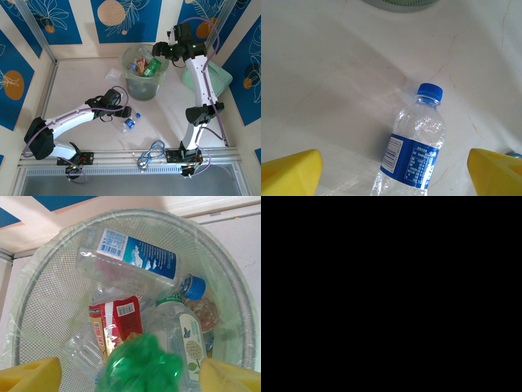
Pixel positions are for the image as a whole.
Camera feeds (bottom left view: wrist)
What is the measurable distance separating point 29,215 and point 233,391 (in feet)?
2.09

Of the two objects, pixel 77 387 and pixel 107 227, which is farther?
pixel 77 387

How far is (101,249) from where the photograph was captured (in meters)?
0.20

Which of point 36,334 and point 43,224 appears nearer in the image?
point 36,334

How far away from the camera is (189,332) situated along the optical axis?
0.21 m

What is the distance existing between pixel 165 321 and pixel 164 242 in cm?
9.4

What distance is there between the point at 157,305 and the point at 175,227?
10.5 centimetres

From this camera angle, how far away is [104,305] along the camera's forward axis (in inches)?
8.40

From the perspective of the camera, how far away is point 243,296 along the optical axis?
14.1 centimetres

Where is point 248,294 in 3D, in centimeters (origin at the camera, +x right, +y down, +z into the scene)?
(8.7, 0.1, 14.0)

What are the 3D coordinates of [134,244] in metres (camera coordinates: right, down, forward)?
(0.004, -0.052, 0.203)

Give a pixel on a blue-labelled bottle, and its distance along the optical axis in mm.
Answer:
[138,258], 198 mm

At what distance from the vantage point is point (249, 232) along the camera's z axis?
0.42m

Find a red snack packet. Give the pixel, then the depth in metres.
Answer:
[116,321], 0.210 metres

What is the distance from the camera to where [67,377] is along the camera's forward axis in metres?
0.27

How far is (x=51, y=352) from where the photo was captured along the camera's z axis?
0.884 ft

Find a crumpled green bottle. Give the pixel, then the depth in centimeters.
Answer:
(140,376), 13.3 centimeters

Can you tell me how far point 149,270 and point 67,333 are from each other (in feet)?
0.61

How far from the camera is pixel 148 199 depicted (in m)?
0.45

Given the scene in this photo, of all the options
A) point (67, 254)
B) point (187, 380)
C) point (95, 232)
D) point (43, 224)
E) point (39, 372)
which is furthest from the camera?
point (43, 224)
